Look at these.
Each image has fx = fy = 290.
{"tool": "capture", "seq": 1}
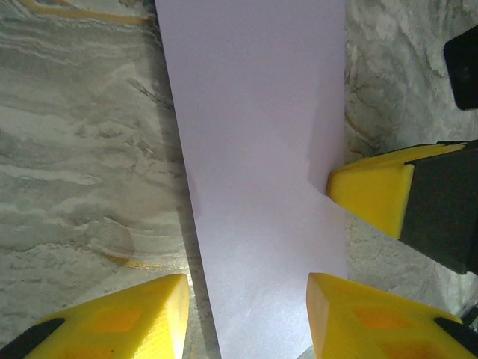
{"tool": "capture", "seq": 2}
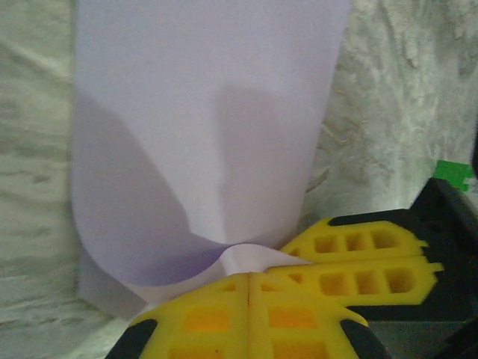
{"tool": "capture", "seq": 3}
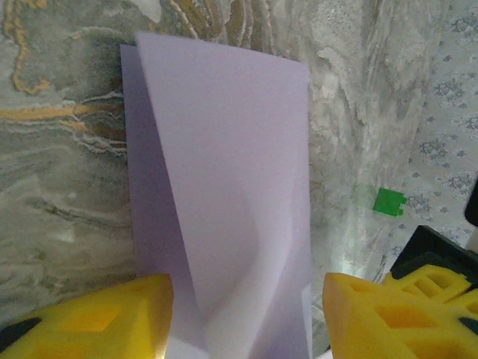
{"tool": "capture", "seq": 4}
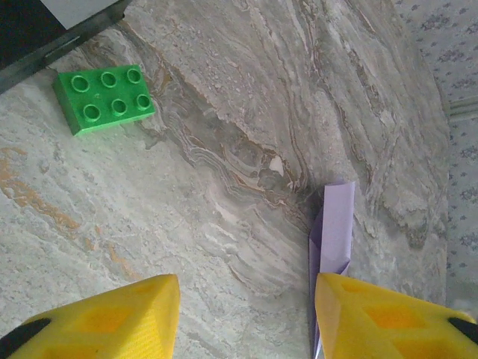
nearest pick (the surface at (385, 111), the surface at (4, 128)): The surface at (4, 128)
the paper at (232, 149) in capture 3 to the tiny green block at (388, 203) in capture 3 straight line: 333 millimetres
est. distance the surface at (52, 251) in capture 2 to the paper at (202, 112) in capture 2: 54 millimetres
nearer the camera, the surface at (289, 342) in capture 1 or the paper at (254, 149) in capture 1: The paper at (254, 149) in capture 1
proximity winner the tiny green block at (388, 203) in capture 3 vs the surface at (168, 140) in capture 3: The surface at (168, 140) in capture 3
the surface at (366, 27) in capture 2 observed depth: 147 millimetres
